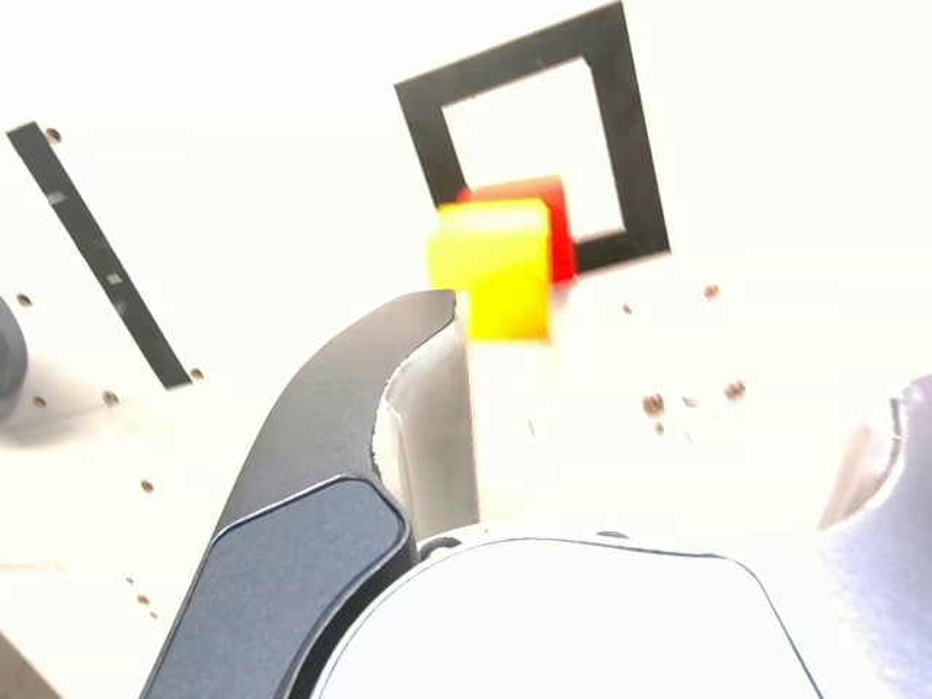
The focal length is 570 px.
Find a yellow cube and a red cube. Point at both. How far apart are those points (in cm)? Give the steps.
Yellow cube: at (490, 246), depth: about 18.1 cm
Red cube: at (542, 188), depth: about 21.3 cm
Gap across the image: about 3.5 cm
Depth gap = 21.3 - 18.1 = 3.2 cm
Straight-line distance = sqrt(gap across the image^2 + depth gap^2) = sqrt(3.5^2 + 3.2^2) = 4.7 cm
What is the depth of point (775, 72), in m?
0.218
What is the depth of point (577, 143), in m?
0.239
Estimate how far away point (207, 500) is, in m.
0.368
